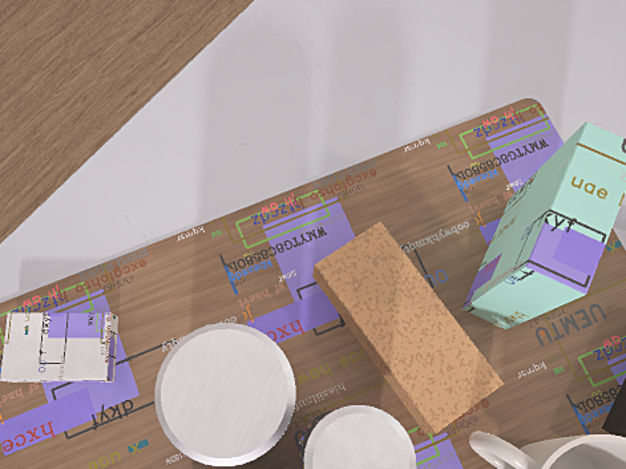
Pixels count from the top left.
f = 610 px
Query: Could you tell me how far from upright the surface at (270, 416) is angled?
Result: 90 degrees
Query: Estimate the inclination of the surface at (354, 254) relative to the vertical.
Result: 90 degrees
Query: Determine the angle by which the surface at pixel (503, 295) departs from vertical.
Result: 0 degrees
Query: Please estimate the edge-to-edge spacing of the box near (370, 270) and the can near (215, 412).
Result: 2 inches
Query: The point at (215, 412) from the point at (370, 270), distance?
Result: 6 inches
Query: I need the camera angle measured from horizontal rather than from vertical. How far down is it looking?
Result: 72 degrees
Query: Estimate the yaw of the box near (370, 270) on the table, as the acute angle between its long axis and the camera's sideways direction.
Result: 55 degrees
